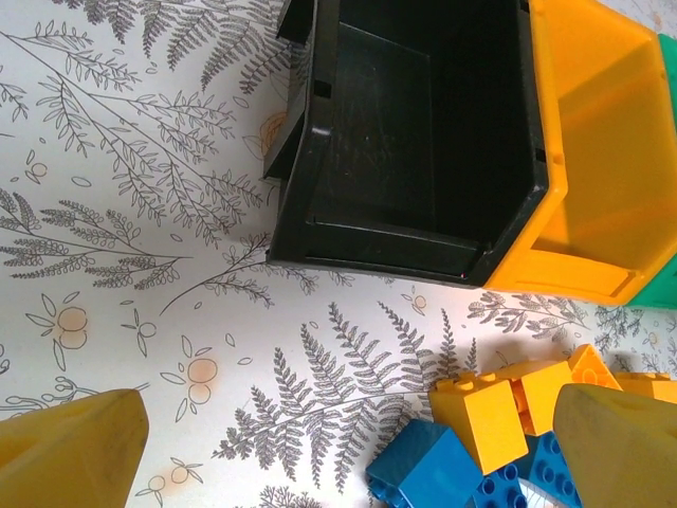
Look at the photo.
At what distance from the camera does point x=494, y=196 appear?

0.213 meters.

What distance separates point x=74, y=51 from the camera?

0.196 meters.

Does point x=410, y=448 or point x=416, y=199 sit farther from the camera?

Point x=416, y=199.

So how far away from us is point x=313, y=479 in this picture?

0.196 meters.

